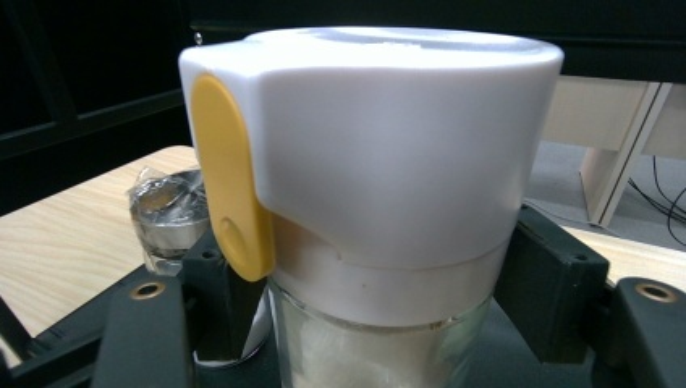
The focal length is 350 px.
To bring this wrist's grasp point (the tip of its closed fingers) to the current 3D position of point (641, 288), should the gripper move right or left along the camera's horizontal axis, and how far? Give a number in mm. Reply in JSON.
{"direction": "right", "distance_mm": 44}

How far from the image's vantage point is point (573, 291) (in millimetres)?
68

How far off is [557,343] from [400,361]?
0.111 ft

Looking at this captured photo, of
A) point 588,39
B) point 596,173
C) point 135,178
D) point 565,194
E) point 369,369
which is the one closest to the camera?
point 369,369

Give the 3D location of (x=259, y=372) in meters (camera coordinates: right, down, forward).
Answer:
(-0.049, 0.106, 0.207)

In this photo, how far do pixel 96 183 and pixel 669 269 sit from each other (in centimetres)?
60.2

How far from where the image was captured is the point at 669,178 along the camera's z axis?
168.7 centimetres

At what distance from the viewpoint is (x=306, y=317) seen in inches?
2.46

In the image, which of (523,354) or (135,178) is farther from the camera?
(135,178)

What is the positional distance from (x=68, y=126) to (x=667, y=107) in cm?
159.3

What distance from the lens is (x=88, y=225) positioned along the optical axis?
354 mm

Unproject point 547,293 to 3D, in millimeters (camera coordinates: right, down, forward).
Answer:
(42, 20, 72)

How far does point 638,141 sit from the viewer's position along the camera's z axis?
4.073ft

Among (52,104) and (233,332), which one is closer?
(233,332)

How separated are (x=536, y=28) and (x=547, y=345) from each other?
17.2cm

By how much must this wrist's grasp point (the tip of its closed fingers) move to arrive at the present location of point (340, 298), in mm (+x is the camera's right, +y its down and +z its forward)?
(-9, 10, -57)

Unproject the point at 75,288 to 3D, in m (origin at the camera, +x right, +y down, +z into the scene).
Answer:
(-0.214, 0.076, 0.279)

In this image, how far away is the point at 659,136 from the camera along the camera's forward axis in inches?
47.73

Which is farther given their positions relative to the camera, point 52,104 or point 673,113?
point 673,113

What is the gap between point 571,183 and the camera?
1.84 m

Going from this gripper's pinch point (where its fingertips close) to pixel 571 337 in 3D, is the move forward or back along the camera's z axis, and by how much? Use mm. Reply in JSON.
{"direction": "back", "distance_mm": 41}

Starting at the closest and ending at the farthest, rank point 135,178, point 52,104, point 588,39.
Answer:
point 588,39
point 52,104
point 135,178

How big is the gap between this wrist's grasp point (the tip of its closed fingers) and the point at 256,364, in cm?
15.1

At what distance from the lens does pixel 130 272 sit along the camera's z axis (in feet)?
0.90

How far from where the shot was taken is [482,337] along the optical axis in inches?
8.84

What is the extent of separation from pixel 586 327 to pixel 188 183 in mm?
166

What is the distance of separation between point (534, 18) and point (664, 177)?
210.9cm
